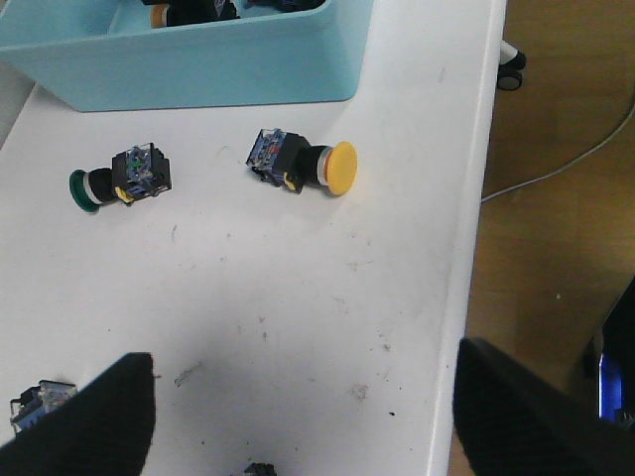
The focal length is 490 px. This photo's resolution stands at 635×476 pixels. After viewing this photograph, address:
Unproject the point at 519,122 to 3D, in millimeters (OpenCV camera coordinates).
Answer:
(566, -264, 1375)

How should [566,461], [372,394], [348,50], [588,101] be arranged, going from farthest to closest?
[588,101], [348,50], [372,394], [566,461]

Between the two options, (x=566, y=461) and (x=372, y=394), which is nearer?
(x=566, y=461)

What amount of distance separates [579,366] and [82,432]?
1189 millimetres

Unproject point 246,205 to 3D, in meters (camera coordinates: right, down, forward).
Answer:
(-0.057, -0.008, 0.388)

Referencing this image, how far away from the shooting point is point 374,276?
0.333 m

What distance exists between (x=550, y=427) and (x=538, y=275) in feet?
3.931

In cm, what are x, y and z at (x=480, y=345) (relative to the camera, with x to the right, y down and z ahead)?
(3.2, 2.6, 9.7)

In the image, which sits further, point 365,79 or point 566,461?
point 365,79

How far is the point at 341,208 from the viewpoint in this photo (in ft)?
1.178

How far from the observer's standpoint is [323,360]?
0.323 m

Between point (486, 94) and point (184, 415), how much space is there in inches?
12.36

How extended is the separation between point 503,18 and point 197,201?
0.284 meters

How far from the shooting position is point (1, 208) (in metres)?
0.474

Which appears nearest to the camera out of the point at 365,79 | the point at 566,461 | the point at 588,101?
the point at 566,461

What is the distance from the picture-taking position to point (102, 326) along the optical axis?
38.7 centimetres

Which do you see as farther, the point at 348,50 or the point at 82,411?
the point at 348,50

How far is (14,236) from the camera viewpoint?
45.5 centimetres

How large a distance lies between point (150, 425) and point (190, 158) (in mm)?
349

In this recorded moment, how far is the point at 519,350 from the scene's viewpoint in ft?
3.642

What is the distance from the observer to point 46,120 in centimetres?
50.1

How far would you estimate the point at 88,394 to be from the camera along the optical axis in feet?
0.277

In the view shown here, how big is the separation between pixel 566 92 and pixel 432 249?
1262 millimetres
